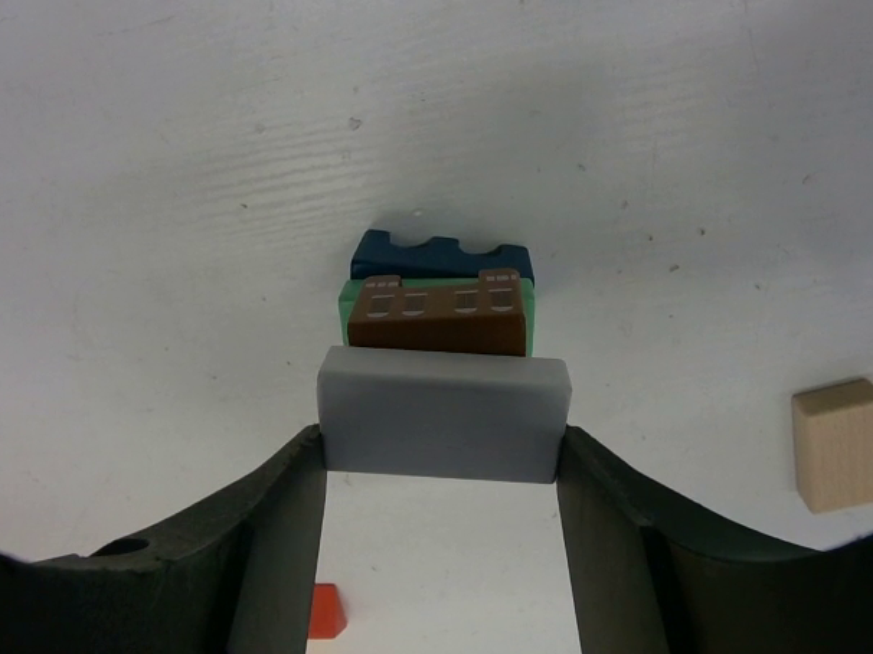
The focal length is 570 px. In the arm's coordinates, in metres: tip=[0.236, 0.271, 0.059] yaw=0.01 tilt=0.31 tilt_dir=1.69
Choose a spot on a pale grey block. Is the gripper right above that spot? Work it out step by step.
Pale grey block: at (401, 411)
Spot straight below the gripper: (447, 422)
Offset right in the picture ≈ -0.010 m
Offset up in the picture ≈ 0.012 m
Picture right, in the arm's axes = (cos(yaw), sin(yaw)) = (cos(0.01), sin(0.01)) = (1.000, 0.010)
Picture up, in the arm's axes = (-sin(yaw), cos(yaw)) = (-0.010, 1.000)
Move = offset right × picture right + offset up × picture up = -0.010 × (1.000, 0.010) + 0.012 × (-0.010, 1.000) = (-0.010, 0.012) m
New position = tip + move = (0.236, 0.271) + (-0.010, 0.012) = (0.226, 0.283) m
Length of the move = √((-0.010)² + 0.012²) = 0.016 m
Lined up (within 0.02 m)? 0.016 < 0.02, so yes
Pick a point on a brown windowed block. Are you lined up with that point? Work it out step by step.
Brown windowed block: at (464, 317)
Spot straight below the gripper: (447, 422)
Offset right in the picture ≈ 0.004 m
Offset up in the picture ≈ 0.026 m
Picture right, in the arm's axes = (cos(yaw), sin(yaw)) = (cos(0.01), sin(0.01)) = (1.000, 0.010)
Picture up, in the arm's axes = (-sin(yaw), cos(yaw)) = (-0.010, 1.000)
Move = offset right × picture right + offset up × picture up = 0.004 × (1.000, 0.010) + 0.026 × (-0.010, 1.000) = (0.004, 0.026) m
New position = tip + move = (0.236, 0.271) + (0.004, 0.026) = (0.240, 0.297) m
Length of the move = √(0.004² + 0.026²) = 0.026 m
Lined up (within 0.02 m)? 0.026 ≥ 0.02, so no
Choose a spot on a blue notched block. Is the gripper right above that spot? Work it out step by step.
Blue notched block: at (438, 258)
Spot straight below the gripper: (447, 422)
Offset right in the picture ≈ -0.005 m
Offset up in the picture ≈ 0.022 m
Picture right, in the arm's axes = (cos(yaw), sin(yaw)) = (cos(0.01), sin(0.01)) = (1.000, 0.010)
Picture up, in the arm's axes = (-sin(yaw), cos(yaw)) = (-0.010, 1.000)
Move = offset right × picture right + offset up × picture up = -0.005 × (1.000, 0.010) + 0.022 × (-0.010, 1.000) = (-0.005, 0.022) m
New position = tip + move = (0.236, 0.271) + (-0.005, 0.022) = (0.231, 0.293) m
Length of the move = √((-0.005)² + 0.022²) = 0.023 m
Lined up (within 0.02 m)? 0.023 ≥ 0.02, so no
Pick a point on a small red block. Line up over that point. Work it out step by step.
Small red block: at (327, 620)
Spot straight below the gripper: (447, 422)
Offset right in the picture ≈ -0.069 m
Offset up in the picture ≈ -0.190 m
Picture right, in the arm's axes = (cos(yaw), sin(yaw)) = (cos(0.01), sin(0.01)) = (1.000, 0.010)
Picture up, in the arm's axes = (-sin(yaw), cos(yaw)) = (-0.010, 1.000)
Move = offset right × picture right + offset up × picture up = -0.069 × (1.000, 0.010) + (-0.190) × (-0.010, 1.000) = (-0.067, -0.191) m
New position = tip + move = (0.236, 0.271) + (-0.067, -0.191) = (0.169, 0.080) m
Length of the move = √((-0.067)² + (-0.191)²) = 0.202 m
Lined up before the move (within 0.02 m)? 0.202 ≥ 0.02, so no
